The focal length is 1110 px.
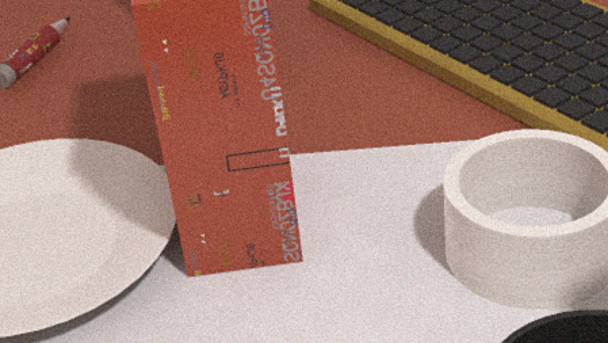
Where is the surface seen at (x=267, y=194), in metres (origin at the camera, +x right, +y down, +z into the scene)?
(-0.019, 0.012, 0.588)

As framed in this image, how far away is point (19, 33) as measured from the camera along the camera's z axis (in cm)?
87.4

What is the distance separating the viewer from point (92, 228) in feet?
2.147

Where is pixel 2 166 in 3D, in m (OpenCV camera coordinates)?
(-0.192, -0.003, 0.698)

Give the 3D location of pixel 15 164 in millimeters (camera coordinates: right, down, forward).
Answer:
(-184, -4, 699)

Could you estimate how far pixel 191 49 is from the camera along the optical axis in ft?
1.747

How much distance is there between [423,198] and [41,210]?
0.760 ft

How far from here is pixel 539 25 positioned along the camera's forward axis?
2.527 feet

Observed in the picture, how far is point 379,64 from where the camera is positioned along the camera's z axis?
2.558 feet

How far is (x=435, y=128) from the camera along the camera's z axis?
0.711 metres

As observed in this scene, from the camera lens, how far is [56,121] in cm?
76.2

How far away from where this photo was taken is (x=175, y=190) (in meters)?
0.580

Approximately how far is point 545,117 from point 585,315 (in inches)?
10.99

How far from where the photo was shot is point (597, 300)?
0.574m
